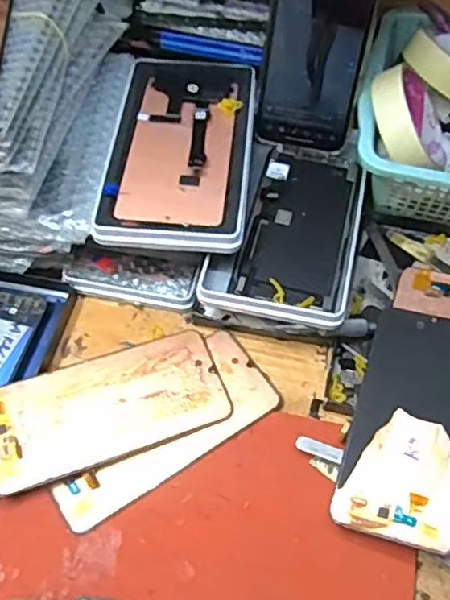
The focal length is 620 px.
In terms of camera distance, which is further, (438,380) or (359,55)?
(359,55)

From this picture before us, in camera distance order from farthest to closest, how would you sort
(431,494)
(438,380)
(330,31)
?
(330,31)
(438,380)
(431,494)

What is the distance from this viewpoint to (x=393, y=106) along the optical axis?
0.436 meters

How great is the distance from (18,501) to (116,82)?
308mm

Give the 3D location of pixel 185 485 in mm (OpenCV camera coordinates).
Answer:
(-24, 114, 375)

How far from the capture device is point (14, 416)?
0.388 metres

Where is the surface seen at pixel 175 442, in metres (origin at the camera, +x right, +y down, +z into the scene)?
(-0.031, 0.090, 0.387)

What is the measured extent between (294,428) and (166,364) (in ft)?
0.311

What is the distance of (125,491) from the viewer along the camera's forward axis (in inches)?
14.63

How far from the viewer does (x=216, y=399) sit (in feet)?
1.321

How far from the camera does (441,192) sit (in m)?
0.442

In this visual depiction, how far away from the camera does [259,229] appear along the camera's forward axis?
1.468 feet

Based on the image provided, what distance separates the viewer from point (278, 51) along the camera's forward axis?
457 millimetres

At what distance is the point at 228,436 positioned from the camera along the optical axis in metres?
0.390

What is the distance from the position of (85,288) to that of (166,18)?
8.30 inches

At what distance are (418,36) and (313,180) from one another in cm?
14.3

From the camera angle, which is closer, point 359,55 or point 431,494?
point 431,494

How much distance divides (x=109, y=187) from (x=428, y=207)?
0.765ft

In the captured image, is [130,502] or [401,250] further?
[401,250]

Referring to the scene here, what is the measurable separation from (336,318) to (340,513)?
0.405 feet

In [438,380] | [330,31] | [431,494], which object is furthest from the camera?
[330,31]

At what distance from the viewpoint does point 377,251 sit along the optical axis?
0.470 metres

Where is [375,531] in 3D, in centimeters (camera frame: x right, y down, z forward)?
(8.5, 13.1, 34.2)
